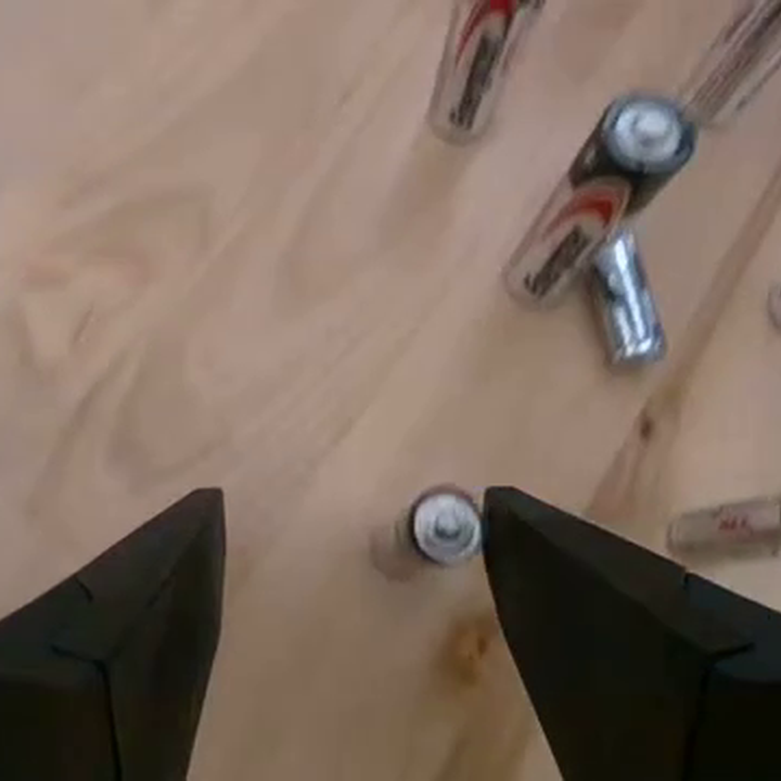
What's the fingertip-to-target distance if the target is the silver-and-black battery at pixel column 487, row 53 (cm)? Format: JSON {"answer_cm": 9.3}
